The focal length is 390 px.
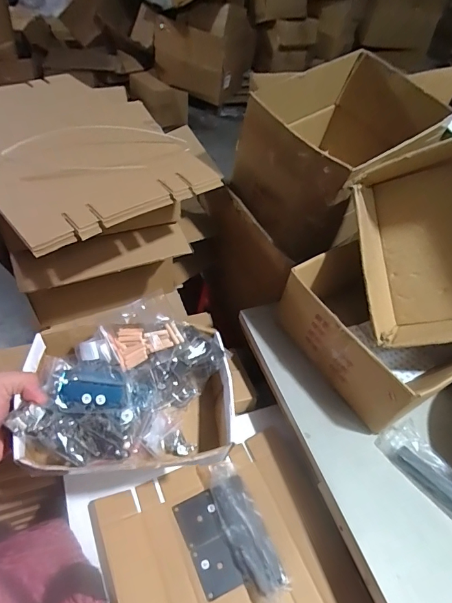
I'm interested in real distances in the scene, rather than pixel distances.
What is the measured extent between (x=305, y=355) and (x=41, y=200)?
472mm

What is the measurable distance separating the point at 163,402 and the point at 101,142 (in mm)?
427

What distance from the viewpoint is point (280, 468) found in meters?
0.60

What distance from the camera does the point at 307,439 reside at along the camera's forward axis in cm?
54.5

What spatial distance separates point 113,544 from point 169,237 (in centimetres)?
50.1

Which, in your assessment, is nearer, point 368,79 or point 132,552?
point 132,552

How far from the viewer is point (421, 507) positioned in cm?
49.3

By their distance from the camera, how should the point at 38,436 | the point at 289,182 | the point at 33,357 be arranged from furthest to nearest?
the point at 289,182 → the point at 33,357 → the point at 38,436

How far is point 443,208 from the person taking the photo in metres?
0.61

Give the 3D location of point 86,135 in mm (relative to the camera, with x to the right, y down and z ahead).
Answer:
(-219, -256, 614)

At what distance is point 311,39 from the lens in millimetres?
2421

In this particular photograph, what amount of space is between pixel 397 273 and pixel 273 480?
389mm

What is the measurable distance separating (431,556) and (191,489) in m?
0.32

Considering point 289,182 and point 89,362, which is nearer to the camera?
point 89,362

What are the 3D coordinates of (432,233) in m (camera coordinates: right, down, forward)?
(0.319, -0.103, 0.622)

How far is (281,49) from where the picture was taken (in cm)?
239.0

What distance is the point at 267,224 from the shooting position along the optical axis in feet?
2.75

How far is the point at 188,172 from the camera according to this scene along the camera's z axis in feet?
1.97

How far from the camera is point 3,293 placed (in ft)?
5.41

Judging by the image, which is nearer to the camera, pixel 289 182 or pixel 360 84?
pixel 289 182

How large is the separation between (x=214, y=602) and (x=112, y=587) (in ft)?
0.43

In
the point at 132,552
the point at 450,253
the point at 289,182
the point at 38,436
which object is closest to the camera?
the point at 38,436

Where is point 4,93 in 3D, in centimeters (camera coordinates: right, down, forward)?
(-42.3, -39.4, 74.9)
